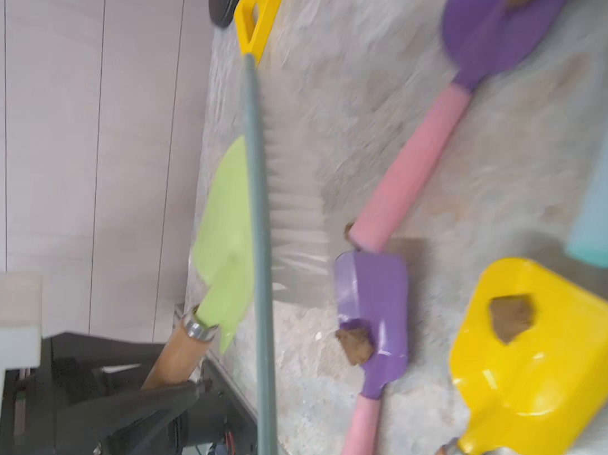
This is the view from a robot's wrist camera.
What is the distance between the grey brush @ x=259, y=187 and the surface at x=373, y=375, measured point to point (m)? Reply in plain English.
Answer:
Taking depth into account, the grey brush @ x=259, y=187 and the surface at x=373, y=375 are 0.228 m apart.
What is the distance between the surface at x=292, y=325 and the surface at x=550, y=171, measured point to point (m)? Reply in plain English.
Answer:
Taking depth into account, the surface at x=292, y=325 and the surface at x=550, y=171 are 0.257 m apart.
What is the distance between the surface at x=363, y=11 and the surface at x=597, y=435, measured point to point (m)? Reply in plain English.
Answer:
Taking depth into account, the surface at x=363, y=11 and the surface at x=597, y=435 are 0.316 m apart.
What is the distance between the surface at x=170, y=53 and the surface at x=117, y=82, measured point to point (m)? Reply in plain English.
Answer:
Taking depth into account, the surface at x=170, y=53 and the surface at x=117, y=82 are 0.104 m apart.
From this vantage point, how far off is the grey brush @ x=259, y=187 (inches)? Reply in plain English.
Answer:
Along the camera's viewing axis, the grey brush @ x=259, y=187 is 3.6 in out.
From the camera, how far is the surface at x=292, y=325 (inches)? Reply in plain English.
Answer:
From where the picture was taken, the surface at x=292, y=325 is about 15.4 in away.
